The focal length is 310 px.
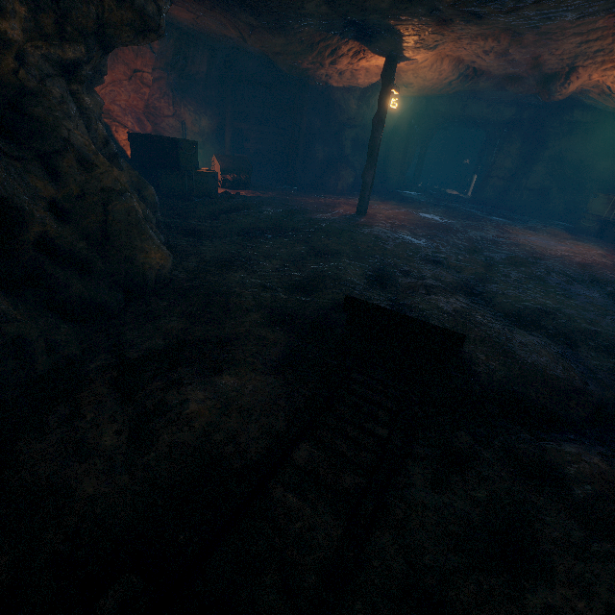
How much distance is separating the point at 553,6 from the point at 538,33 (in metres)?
4.07

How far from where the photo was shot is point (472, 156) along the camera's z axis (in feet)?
84.8

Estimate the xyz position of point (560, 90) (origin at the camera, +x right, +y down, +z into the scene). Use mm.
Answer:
(8434, -7218, 10242)

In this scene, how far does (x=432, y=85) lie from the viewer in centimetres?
1232

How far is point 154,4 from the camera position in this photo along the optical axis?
15.4ft

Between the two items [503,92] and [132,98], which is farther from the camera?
[503,92]

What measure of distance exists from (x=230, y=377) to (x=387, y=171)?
20.3 metres

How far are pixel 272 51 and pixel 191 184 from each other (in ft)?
15.8

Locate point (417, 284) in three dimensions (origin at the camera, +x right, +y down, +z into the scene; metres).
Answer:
(2.00, -0.41, 5.58)

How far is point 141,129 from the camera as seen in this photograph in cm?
1284

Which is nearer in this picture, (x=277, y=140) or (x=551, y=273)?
(x=551, y=273)

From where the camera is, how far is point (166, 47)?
11.5 meters

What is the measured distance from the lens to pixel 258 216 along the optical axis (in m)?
9.05

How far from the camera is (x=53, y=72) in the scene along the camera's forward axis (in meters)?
4.42

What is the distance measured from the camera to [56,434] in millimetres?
2205

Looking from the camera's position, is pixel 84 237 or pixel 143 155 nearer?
pixel 84 237

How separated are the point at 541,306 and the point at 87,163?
24.9 ft

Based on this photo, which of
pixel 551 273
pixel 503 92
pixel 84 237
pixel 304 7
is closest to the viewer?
pixel 84 237

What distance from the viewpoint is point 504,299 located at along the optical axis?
5.73 m

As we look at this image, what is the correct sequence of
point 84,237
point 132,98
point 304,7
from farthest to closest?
point 132,98
point 304,7
point 84,237

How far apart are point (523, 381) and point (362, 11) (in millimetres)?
7395

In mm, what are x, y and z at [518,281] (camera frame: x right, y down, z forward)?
(4686, -587, 6832)

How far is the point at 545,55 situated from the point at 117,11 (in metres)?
11.4
